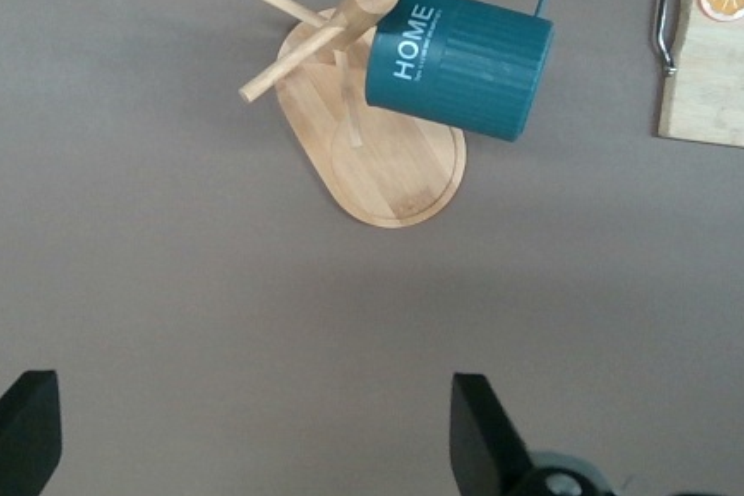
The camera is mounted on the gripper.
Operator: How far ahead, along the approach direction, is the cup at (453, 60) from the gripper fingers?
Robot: 0.232 metres
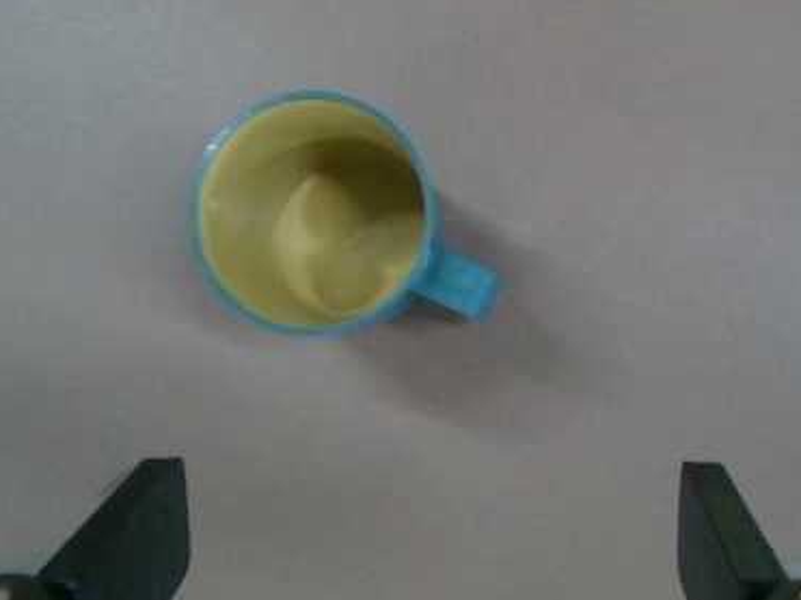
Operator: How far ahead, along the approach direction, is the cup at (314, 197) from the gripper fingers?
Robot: 0.210 metres
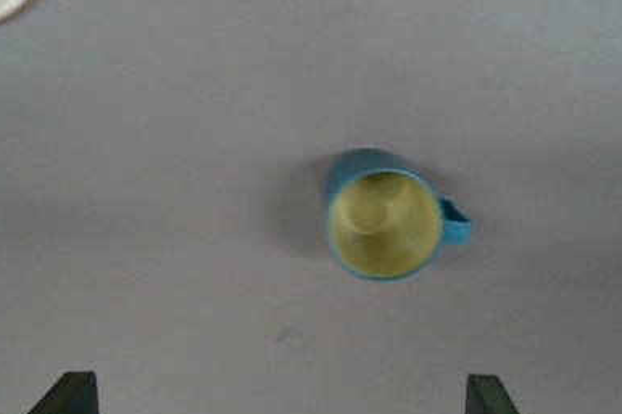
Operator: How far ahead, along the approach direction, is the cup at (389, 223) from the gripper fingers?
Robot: 0.358 metres
